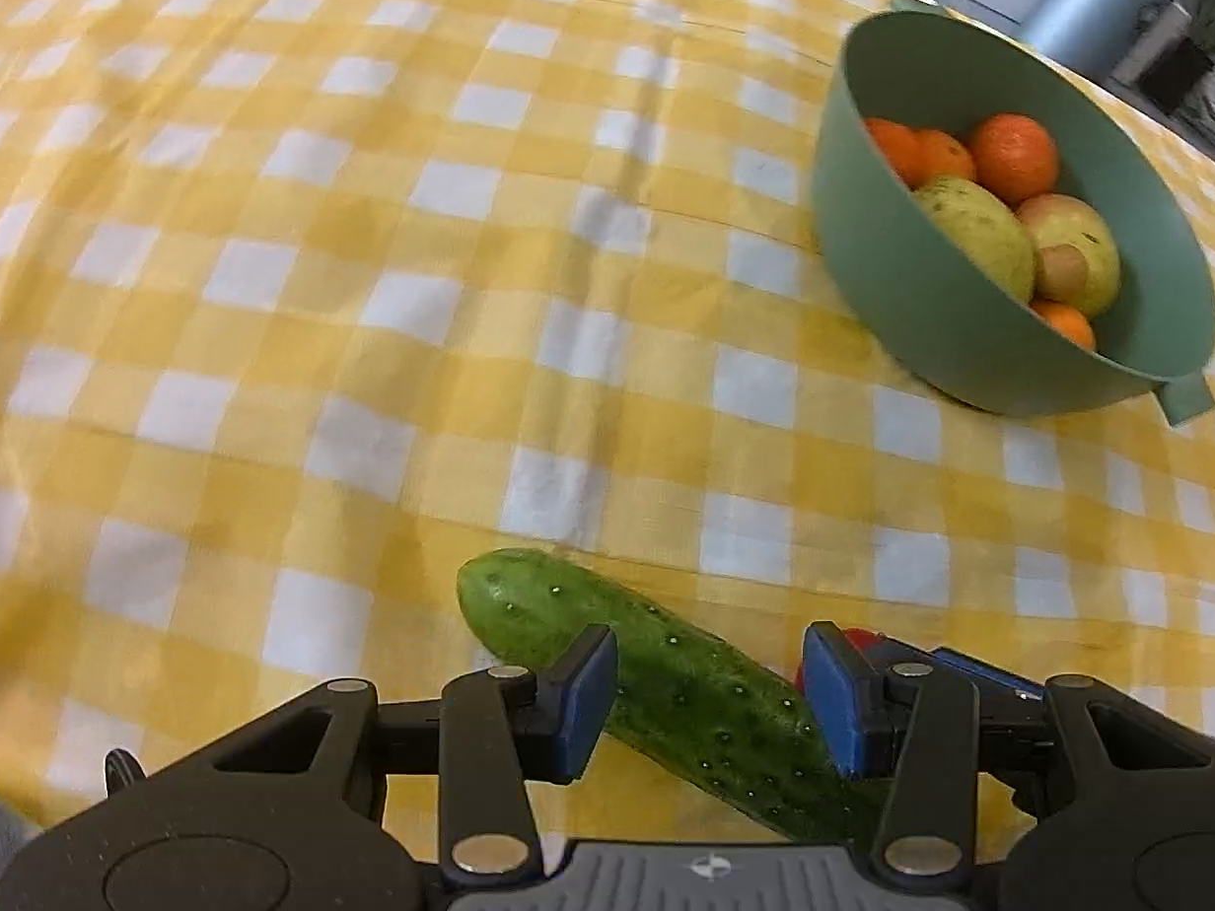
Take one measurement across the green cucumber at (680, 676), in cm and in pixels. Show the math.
True size ~ 3.5 cm
Endpoints: (634, 750), (708, 632)
Size in the image = sqrt((708 - 634)**2 + (750 - 632)**2) = 139 px
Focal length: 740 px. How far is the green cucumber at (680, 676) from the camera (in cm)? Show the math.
Depth = focal length * true size / size in the image = 740 * 3.5 / 139 = 18.6 cm
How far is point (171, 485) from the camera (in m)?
0.178
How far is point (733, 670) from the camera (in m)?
0.174
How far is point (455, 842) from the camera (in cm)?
6.2
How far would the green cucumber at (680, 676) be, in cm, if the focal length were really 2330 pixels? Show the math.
Depth = focal length * true size / size in the image = 2330 * 3.5 / 139 = 58.7 cm
